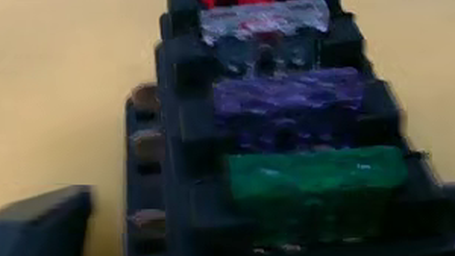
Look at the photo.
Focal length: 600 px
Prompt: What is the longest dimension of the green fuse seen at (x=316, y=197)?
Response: I'd put the green fuse seen at (x=316, y=197) at 1.9 cm.

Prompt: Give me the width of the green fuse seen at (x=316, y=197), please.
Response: I'd put it at 1.1 cm.

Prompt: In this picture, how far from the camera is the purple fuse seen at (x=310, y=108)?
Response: It's about 7.9 cm away.

